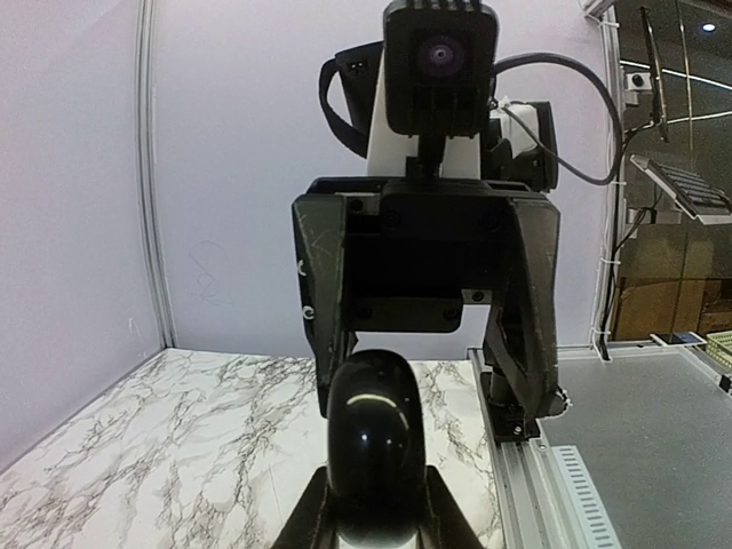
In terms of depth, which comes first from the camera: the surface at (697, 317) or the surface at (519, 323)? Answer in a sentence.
Weighing the surface at (697, 317) against the surface at (519, 323) for camera distance, the nearer is the surface at (519, 323).
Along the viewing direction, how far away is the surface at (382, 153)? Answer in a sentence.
Looking through the camera, the surface at (382, 153) is about 203 mm away.
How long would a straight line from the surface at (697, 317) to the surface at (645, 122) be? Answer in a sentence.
The straight-line distance between the surface at (697, 317) and the surface at (645, 122) is 2630 mm.
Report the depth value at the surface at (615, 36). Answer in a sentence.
The image puts the surface at (615, 36) at a depth of 558 mm.
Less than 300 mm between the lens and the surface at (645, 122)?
no
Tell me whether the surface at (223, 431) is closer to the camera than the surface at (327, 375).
no
